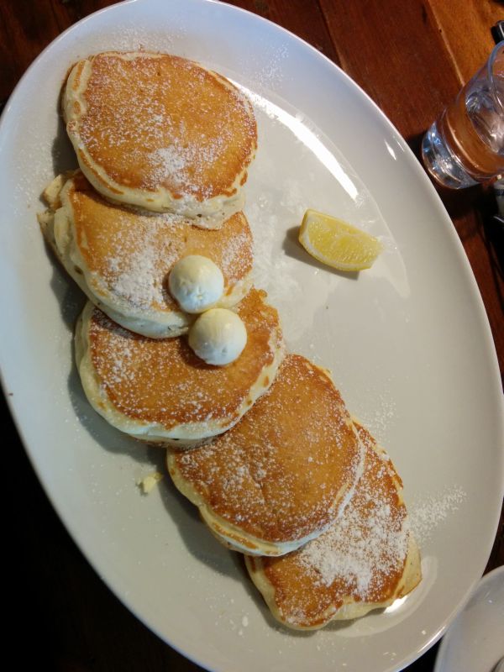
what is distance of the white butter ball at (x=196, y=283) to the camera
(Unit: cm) Somewhere near 38.6 centimetres.
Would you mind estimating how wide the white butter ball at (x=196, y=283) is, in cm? Probably around 3.1 centimetres.
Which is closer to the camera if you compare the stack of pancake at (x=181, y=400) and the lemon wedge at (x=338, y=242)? The stack of pancake sits closer.
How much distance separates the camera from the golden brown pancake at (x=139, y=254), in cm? Approximately 39.0 centimetres.
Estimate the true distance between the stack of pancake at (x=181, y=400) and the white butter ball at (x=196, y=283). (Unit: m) Roughly 0.063 metres in a straight line.
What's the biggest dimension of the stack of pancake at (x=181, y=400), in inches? Around 13.5 inches, longest side.
